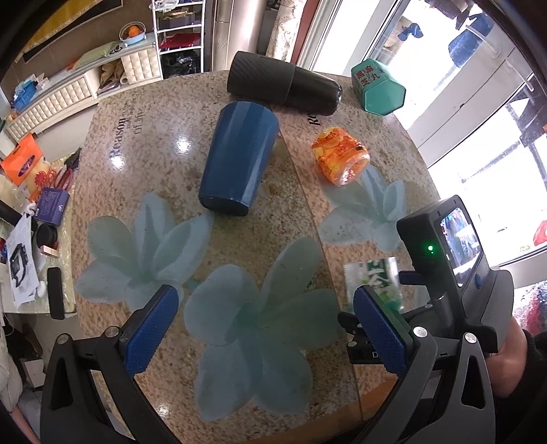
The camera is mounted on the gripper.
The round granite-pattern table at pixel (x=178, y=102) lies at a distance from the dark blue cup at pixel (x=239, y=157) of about 20.1 centimetres.
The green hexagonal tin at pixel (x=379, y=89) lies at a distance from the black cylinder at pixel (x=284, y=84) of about 20.4 centimetres.
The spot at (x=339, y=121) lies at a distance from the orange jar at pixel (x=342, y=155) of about 15.6 centimetres.
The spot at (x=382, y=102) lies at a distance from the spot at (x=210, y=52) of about 144.5 centimetres.
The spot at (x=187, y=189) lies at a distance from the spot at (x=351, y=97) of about 38.5 centimetres.
